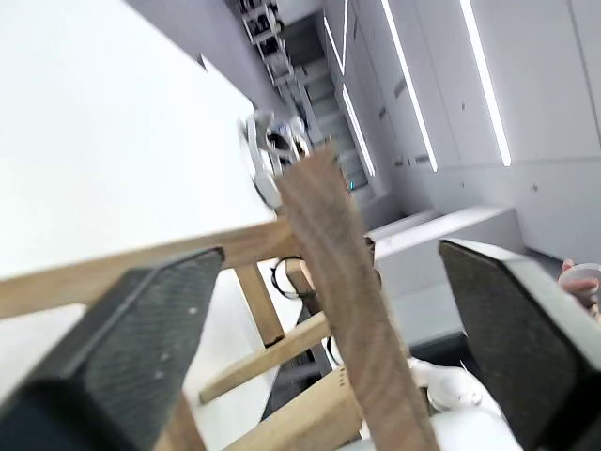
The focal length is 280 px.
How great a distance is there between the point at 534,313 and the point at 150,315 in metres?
0.077

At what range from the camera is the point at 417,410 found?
97 millimetres

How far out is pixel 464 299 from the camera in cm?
8.6

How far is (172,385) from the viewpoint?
2.57 inches

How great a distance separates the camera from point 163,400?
0.062 meters

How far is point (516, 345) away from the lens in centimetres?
6.2

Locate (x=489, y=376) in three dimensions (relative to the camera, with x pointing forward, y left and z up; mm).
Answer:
(73, -45, -35)

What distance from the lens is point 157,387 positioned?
0.196ft

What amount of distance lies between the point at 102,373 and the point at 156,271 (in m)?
0.023

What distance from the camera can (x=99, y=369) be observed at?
46mm

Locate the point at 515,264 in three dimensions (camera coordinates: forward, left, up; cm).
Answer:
(6.6, -4.7, -0.6)

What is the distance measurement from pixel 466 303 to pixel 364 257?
34 millimetres

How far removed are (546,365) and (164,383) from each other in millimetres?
77

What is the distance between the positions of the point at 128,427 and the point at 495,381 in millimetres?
81

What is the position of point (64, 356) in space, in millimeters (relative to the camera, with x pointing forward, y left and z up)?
(43, 38, -18)

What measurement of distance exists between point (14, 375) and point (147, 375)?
241 mm

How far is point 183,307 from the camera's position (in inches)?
2.84

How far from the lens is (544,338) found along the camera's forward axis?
0.053 m
